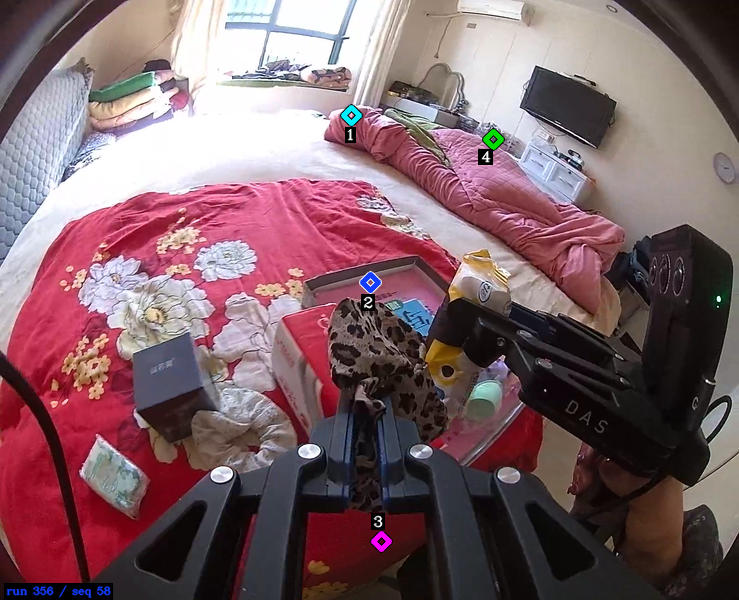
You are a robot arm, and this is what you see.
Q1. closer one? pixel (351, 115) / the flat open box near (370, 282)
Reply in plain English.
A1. Of pixel (351, 115) and the flat open box near (370, 282), the lower depth value goes to the flat open box near (370, 282).

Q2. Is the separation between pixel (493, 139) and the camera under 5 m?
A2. yes

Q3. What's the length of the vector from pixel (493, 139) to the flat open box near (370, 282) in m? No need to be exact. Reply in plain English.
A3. Taking depth into account, pixel (493, 139) and the flat open box near (370, 282) are 2.50 m apart.

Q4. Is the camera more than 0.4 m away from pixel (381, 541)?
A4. no

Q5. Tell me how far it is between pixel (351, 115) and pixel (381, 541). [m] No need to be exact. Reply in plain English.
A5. The distance of pixel (351, 115) from pixel (381, 541) is about 1.28 m.

